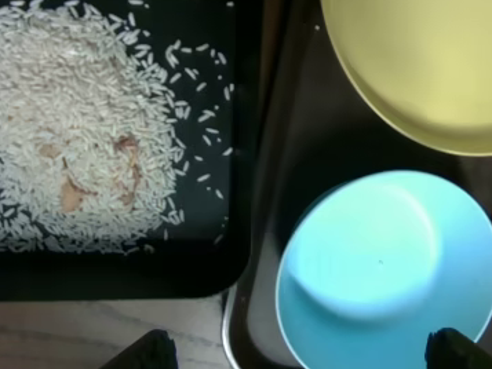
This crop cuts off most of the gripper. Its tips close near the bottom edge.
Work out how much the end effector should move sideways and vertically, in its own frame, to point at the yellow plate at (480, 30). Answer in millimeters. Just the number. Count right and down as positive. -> 104, -45
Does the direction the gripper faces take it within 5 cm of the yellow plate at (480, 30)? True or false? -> false
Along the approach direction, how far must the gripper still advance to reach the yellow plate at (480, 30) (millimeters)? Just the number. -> 198
